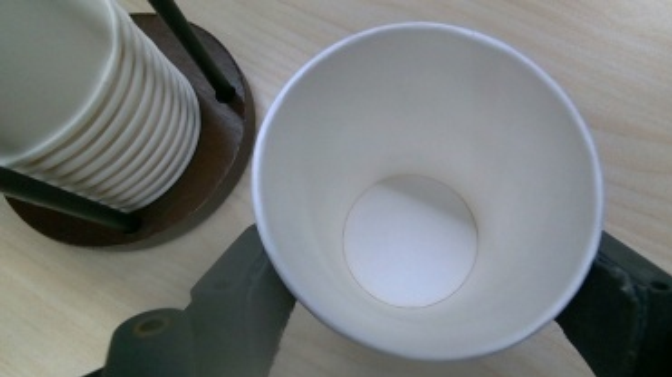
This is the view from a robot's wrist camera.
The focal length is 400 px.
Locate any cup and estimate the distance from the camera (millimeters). x=412, y=136, 104 mm
